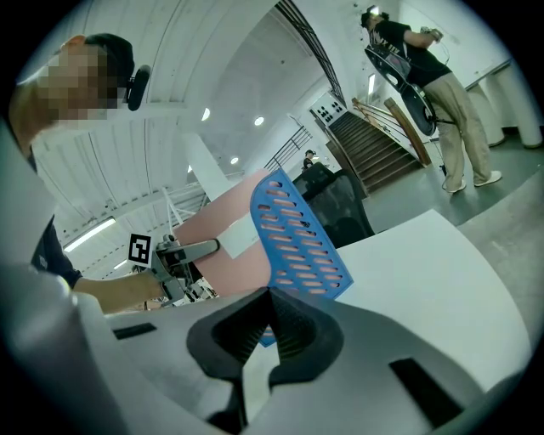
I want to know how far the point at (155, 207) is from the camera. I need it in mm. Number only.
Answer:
2498
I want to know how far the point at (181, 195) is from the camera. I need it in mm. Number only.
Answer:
1329
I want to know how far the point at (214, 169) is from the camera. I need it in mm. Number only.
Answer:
1475
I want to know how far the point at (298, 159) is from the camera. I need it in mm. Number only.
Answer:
6014
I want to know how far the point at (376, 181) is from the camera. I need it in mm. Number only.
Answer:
2148
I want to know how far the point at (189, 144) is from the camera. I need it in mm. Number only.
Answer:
1371
